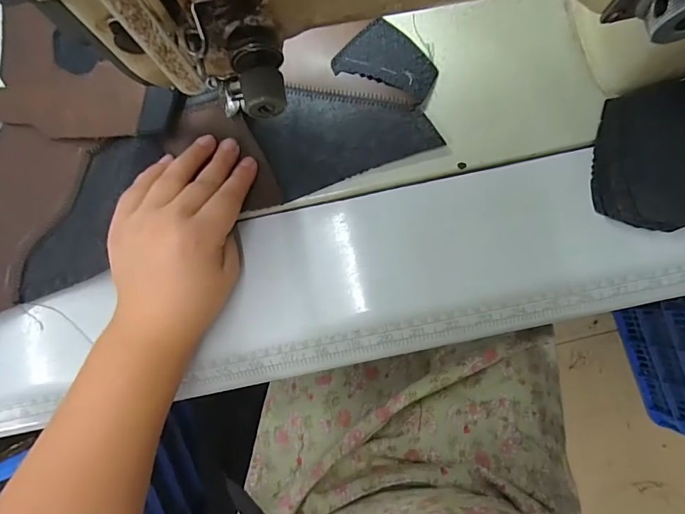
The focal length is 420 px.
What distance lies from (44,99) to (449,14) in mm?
313

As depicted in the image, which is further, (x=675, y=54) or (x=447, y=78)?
(x=447, y=78)

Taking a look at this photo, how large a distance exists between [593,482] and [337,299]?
0.97 m

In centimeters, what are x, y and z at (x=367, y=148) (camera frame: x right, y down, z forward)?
(1.9, -8.1, 31.9)

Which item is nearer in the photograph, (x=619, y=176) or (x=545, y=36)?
(x=619, y=176)

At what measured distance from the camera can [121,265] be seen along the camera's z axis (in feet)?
0.91

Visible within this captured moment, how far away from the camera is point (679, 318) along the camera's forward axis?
0.75 metres

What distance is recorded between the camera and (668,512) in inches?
35.72

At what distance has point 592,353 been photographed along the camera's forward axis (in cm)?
95.2

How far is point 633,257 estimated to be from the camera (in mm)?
301

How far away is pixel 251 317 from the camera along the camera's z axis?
1.040ft

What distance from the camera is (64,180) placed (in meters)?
0.33

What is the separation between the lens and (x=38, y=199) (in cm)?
32.7

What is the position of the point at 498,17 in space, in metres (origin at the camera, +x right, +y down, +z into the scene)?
(0.122, -0.187, 0.330)

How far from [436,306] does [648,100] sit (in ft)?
0.68

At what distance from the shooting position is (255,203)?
31.7 centimetres

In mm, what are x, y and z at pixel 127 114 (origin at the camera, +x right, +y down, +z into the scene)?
(-156, -103, 315)

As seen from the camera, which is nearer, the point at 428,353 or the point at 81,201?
the point at 81,201

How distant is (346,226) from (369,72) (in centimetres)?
11.6

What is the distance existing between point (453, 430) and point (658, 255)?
0.805 feet

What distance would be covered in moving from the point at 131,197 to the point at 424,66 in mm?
230

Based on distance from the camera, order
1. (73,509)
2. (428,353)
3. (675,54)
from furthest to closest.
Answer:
(428,353), (675,54), (73,509)

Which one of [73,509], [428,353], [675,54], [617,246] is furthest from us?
[428,353]
